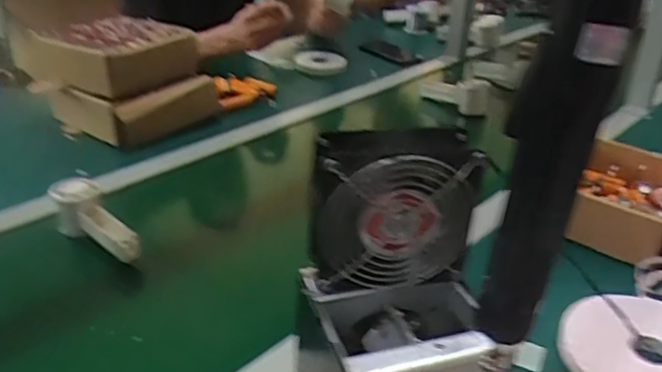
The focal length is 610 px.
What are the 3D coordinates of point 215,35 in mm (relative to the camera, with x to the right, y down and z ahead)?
(-241, -313, 1276)

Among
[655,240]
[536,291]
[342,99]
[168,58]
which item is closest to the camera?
[536,291]

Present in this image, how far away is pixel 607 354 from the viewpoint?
0.606 meters

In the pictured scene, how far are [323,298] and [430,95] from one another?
881mm

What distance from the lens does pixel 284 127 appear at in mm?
1279

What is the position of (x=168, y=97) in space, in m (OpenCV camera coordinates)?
(-0.284, -0.155, 1.071)

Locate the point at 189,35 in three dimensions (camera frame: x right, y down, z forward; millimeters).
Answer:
(-251, -266, 1085)

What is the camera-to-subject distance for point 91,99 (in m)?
1.027

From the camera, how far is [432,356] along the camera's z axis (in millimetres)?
420

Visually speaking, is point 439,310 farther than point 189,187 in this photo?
No

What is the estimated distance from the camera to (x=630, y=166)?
2.868 feet

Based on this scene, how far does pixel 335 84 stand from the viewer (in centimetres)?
148.9

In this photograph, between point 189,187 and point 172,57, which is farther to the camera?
point 189,187

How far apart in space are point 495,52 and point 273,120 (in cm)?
85.9

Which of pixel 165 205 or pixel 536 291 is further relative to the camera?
pixel 165 205

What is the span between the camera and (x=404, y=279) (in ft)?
1.570

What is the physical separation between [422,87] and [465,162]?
2.781 feet

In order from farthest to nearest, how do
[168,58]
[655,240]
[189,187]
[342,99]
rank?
[189,187], [342,99], [168,58], [655,240]

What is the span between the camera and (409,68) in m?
1.491

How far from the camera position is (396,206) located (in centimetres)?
43.9

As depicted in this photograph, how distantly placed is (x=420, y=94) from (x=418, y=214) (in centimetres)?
86.4

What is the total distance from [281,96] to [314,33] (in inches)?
7.36

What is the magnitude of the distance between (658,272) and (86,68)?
0.870 metres
